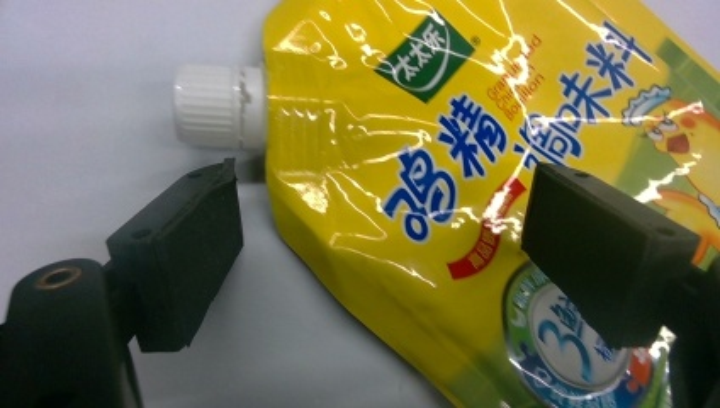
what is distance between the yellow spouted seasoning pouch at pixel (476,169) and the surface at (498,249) roughly 24 mm
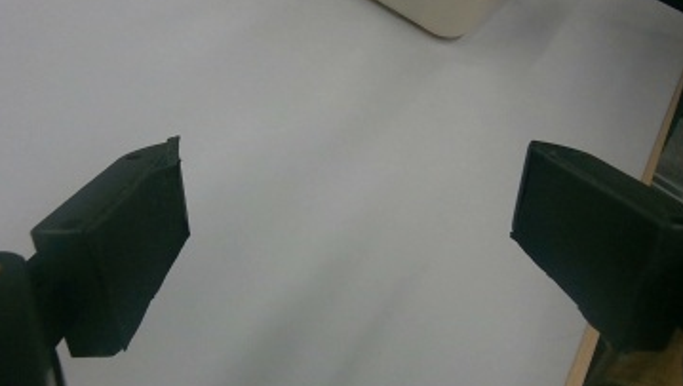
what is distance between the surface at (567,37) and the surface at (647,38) roughly 82 mm
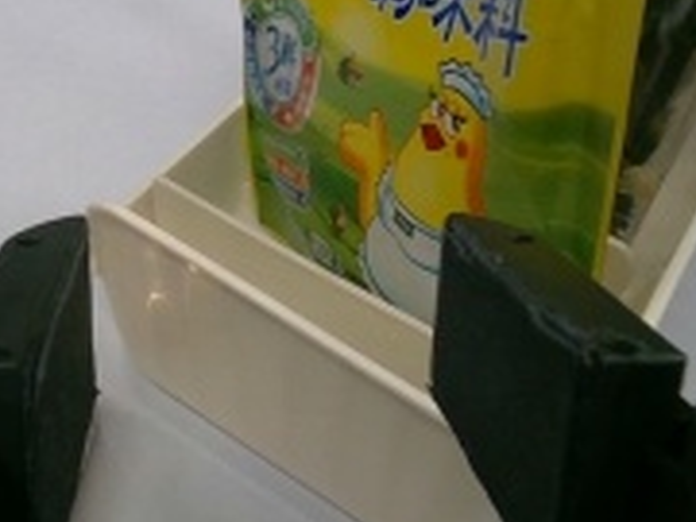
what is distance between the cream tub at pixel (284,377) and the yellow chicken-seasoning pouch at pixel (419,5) roughly 92 mm
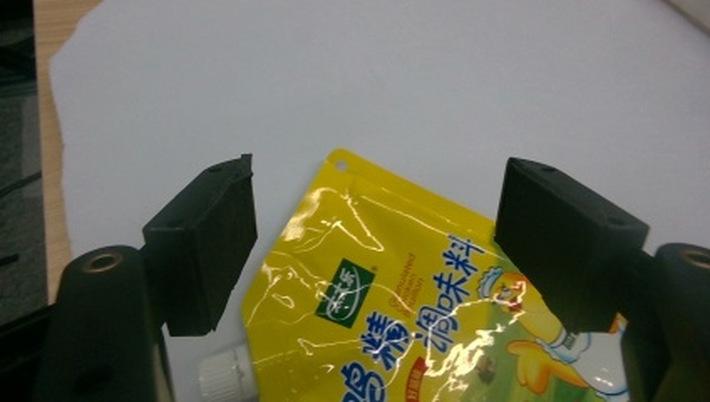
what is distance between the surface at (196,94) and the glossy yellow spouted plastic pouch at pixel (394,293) roughly 184 mm
